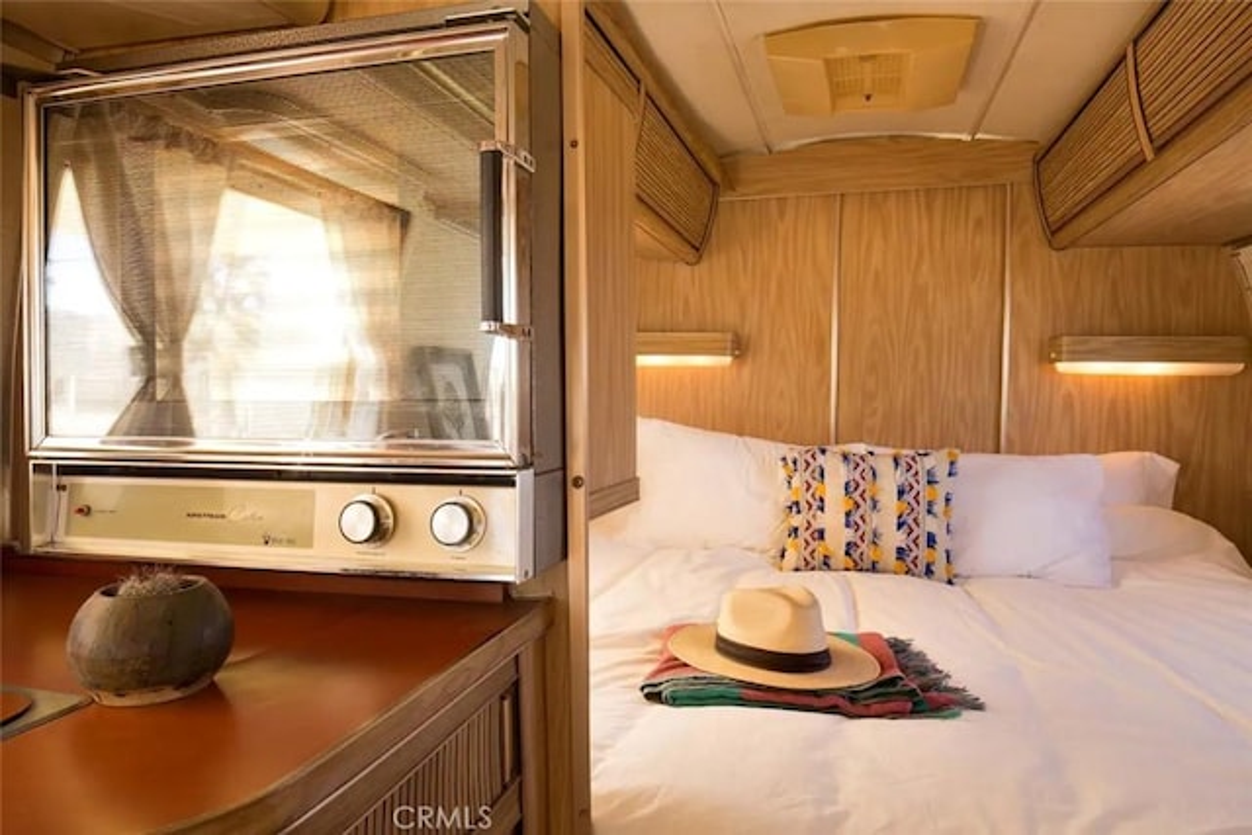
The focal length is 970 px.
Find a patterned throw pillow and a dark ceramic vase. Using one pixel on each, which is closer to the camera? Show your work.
Patterned throw pillow: at (869, 511), depth ~ 217.1 cm
Dark ceramic vase: at (151, 642), depth ~ 78.4 cm
Compare the depths: 78.4 < 217.1
Closer: dark ceramic vase
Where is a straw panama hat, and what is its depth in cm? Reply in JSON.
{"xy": [773, 642], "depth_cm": 143.2}
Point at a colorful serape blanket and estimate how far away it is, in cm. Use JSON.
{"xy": [867, 699], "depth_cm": 136.2}
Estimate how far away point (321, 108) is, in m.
1.042
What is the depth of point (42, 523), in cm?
111.5
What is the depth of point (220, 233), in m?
1.070
